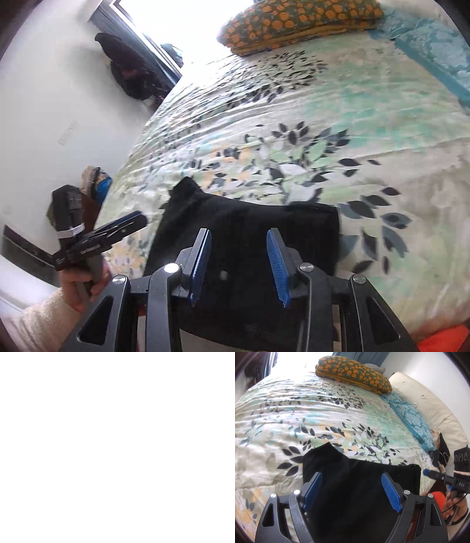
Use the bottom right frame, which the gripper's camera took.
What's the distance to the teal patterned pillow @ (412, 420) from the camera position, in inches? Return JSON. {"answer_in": 28.0}
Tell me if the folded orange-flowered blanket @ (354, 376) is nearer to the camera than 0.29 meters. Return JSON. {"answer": false}
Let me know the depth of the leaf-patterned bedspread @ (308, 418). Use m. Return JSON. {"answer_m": 0.294}
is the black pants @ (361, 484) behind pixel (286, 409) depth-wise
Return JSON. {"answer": false}
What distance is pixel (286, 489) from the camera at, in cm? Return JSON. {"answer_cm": 14.1}
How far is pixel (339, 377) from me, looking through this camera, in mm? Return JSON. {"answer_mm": 719}
